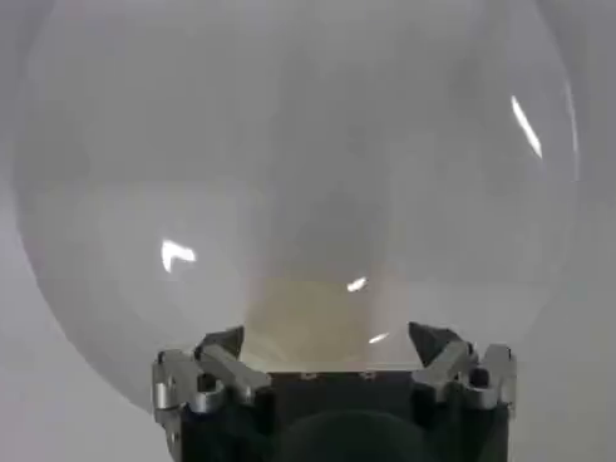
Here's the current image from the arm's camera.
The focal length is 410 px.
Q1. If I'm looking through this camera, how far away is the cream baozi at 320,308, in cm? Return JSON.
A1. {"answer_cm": 26.0}

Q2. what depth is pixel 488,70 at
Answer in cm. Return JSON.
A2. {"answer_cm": 23.0}

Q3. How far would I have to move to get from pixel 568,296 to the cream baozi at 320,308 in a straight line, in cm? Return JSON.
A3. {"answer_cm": 17.5}

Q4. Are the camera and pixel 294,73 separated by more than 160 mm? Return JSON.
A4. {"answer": true}

